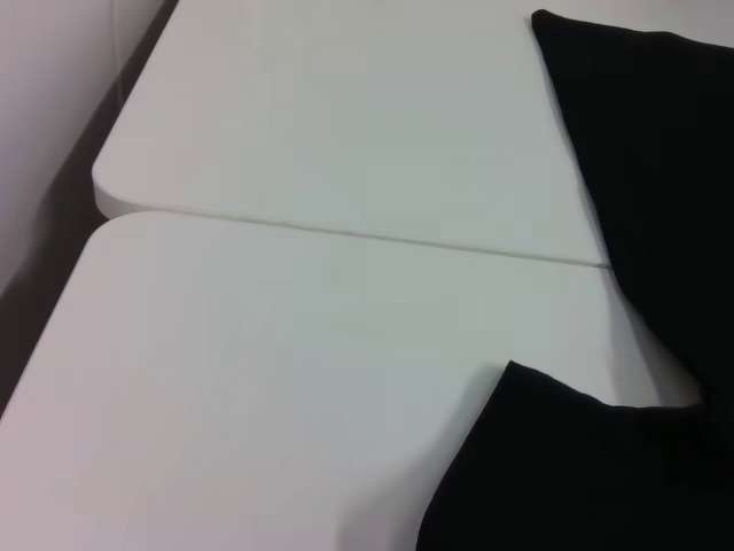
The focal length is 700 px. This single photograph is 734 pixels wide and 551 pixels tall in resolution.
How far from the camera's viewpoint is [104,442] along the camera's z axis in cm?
24.3

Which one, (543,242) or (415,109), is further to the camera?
(415,109)

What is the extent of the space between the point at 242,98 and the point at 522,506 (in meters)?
0.290

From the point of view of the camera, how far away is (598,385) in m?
0.296

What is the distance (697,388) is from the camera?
30.3cm

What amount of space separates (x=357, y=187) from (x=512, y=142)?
4.67 inches

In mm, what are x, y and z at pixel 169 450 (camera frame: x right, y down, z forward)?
(-66, 60, 245)

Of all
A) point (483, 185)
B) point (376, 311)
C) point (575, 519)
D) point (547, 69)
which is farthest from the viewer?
point (547, 69)

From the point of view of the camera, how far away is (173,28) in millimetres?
480

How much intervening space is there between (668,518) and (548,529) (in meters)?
0.046

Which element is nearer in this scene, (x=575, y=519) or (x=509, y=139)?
(x=575, y=519)

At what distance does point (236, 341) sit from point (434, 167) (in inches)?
6.82

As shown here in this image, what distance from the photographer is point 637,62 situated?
544 millimetres

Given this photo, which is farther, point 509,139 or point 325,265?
point 509,139

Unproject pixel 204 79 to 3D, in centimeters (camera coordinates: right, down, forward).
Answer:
(-9.6, -12.4, 43.5)

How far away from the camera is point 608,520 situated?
9.78 inches

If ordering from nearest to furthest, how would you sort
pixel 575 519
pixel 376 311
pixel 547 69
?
pixel 575 519 → pixel 376 311 → pixel 547 69

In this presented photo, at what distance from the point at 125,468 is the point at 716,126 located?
0.438 m

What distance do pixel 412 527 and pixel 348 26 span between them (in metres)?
0.397

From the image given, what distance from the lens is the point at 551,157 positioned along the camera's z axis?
428 millimetres

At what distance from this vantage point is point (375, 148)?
40.6 centimetres

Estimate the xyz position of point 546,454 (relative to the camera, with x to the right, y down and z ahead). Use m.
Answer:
(0.071, 0.066, 0.265)

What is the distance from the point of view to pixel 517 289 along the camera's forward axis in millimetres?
336
